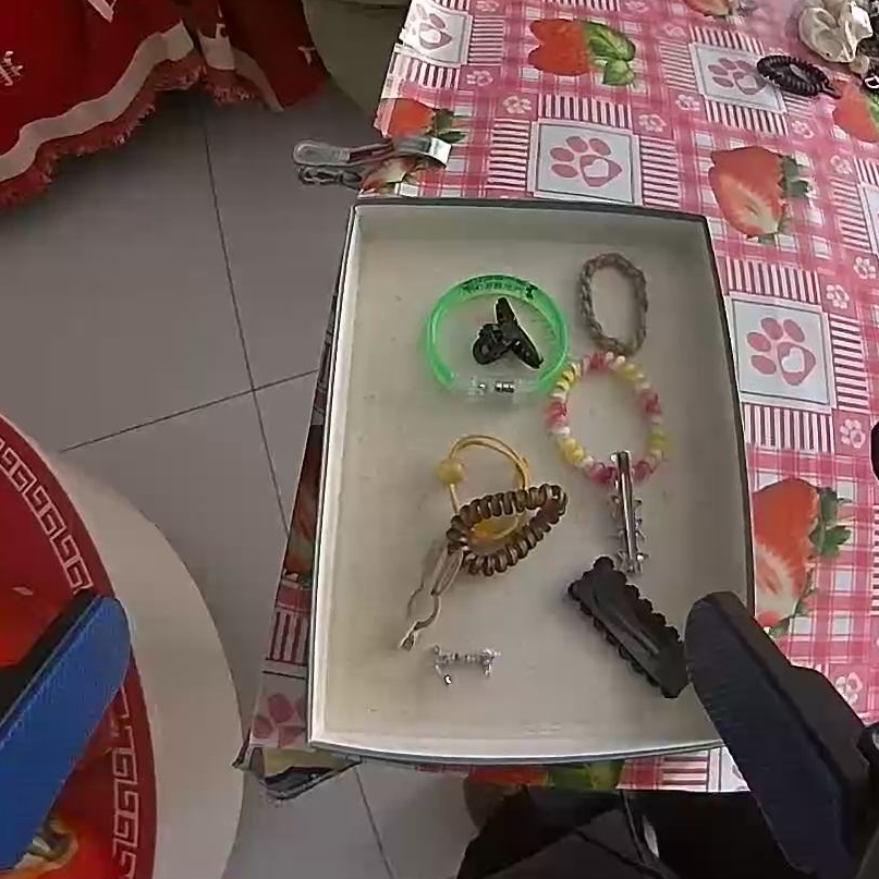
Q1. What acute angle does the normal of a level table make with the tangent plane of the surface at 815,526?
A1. 90 deg

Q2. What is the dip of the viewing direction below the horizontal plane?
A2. 73 deg

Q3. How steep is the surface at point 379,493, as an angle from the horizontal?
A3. 1 deg

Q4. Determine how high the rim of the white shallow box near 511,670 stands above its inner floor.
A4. 2.1 cm

